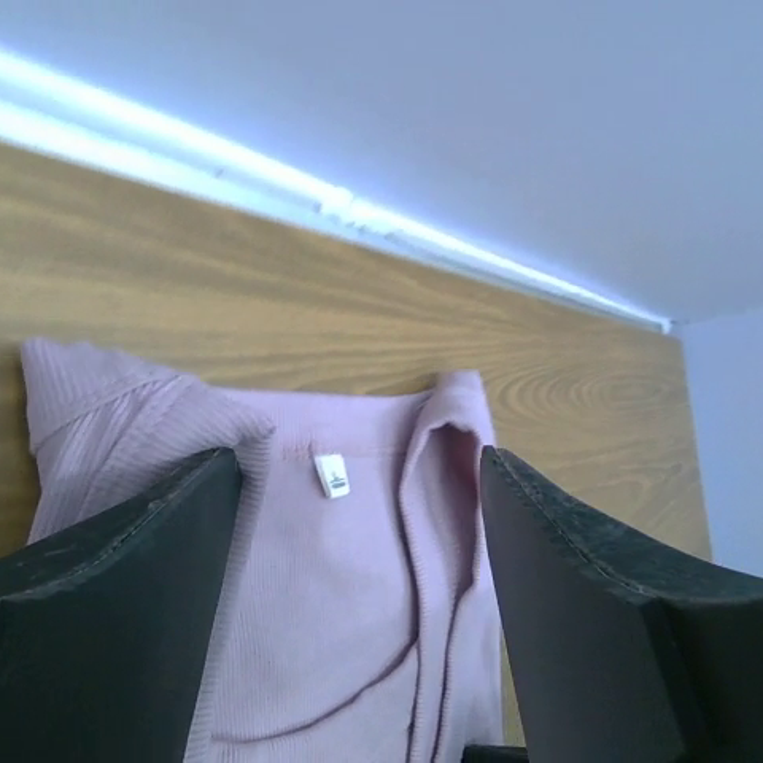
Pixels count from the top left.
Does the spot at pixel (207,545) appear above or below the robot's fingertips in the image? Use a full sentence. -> In the image, the spot at pixel (207,545) is below the robot's fingertips.
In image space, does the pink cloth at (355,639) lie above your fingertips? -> No.
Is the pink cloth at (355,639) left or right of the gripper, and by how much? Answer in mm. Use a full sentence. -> The TCP must translate sideways to align with the pink cloth at (355,639), by 4 millimetres left.
